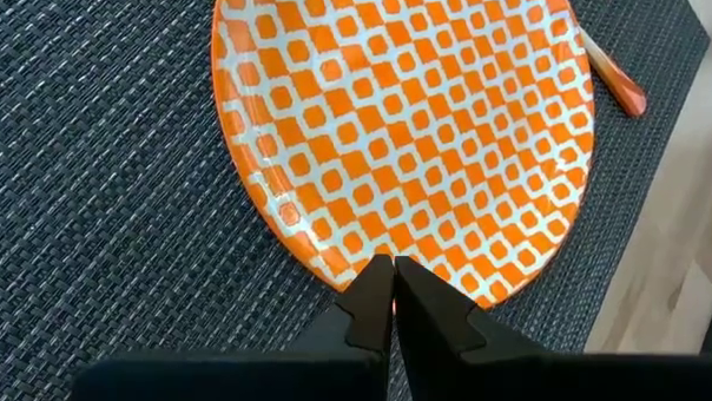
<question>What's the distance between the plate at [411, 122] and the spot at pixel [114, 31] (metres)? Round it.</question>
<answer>0.13 m.</answer>
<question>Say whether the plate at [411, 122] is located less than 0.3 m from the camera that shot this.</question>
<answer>Yes.</answer>
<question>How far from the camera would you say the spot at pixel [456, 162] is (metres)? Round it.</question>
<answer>0.20 m.</answer>
